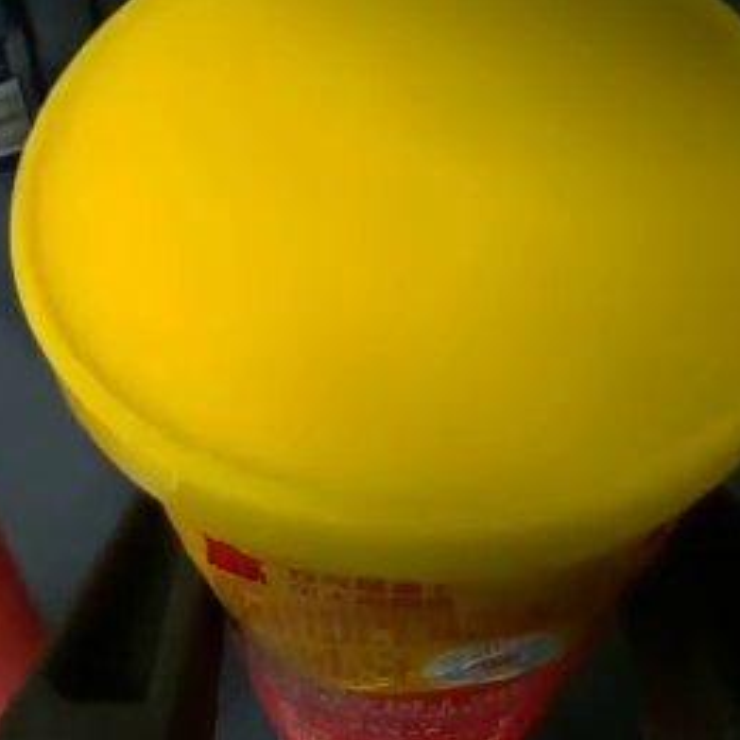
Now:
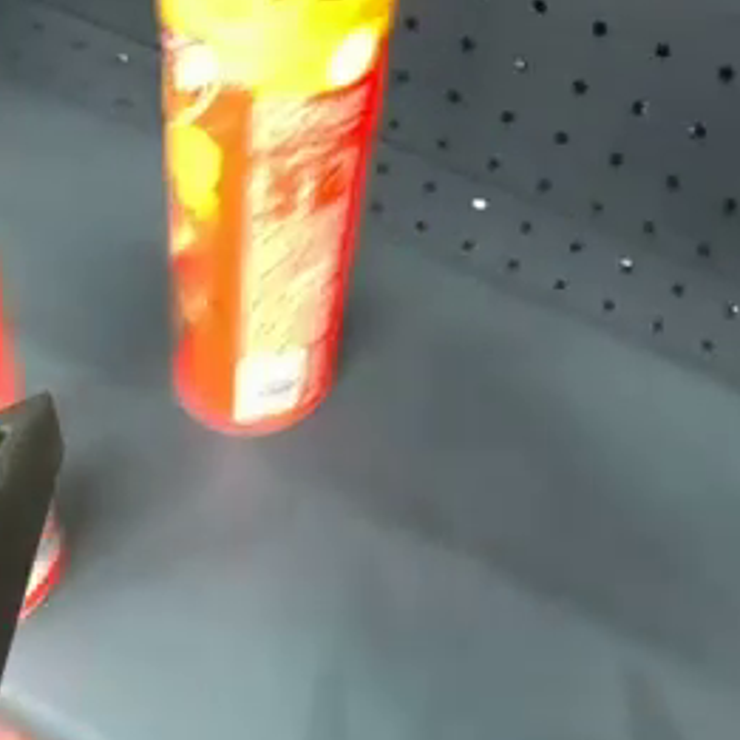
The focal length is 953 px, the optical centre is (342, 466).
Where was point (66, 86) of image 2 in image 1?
hidden
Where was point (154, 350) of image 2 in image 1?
hidden
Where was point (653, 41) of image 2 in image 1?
out of view
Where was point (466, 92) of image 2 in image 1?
hidden
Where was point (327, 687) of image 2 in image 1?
out of view
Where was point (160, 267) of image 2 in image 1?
hidden
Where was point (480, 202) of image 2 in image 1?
hidden
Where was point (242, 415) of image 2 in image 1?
hidden
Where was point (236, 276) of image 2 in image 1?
hidden
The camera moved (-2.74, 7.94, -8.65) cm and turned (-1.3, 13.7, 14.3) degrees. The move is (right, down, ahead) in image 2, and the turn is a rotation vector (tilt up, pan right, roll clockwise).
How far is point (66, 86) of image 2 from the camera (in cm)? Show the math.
Match in image 1: hidden, so can't triangulate
Estimated depth ≈ 53.6 cm
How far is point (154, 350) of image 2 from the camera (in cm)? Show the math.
Match in image 1: hidden, so can't triangulate
Estimated depth ≈ 43.1 cm
